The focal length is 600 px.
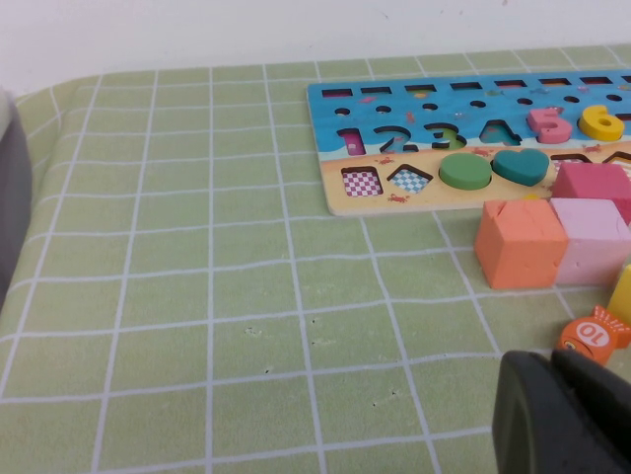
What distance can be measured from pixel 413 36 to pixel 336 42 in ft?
0.242

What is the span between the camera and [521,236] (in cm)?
30.8

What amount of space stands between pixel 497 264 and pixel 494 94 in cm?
23.1

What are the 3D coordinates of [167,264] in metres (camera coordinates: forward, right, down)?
(0.341, -0.086, 0.012)

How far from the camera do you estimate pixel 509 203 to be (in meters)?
0.329

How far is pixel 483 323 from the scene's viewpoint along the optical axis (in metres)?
0.308

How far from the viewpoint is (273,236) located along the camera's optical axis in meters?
0.360

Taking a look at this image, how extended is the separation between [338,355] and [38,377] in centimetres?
14.0

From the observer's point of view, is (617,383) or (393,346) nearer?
(617,383)

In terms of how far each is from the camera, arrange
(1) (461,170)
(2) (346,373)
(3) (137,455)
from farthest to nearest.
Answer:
(1) (461,170) > (2) (346,373) > (3) (137,455)

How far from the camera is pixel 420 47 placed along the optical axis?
579 mm

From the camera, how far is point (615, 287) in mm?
327

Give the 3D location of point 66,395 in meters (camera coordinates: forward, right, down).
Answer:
(0.274, -0.114, 0.069)

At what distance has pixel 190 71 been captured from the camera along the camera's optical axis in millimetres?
540

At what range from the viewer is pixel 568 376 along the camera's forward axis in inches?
3.98

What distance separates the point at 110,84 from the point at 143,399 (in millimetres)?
337

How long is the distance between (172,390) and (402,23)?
1.382 ft

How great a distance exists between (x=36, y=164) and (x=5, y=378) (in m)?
0.268

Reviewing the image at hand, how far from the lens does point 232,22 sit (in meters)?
0.539

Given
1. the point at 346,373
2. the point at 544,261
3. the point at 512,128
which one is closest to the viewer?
the point at 346,373

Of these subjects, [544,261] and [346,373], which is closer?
[346,373]

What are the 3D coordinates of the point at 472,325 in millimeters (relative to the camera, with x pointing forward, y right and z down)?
(307, 79, 42)

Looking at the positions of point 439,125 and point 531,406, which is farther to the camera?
point 439,125
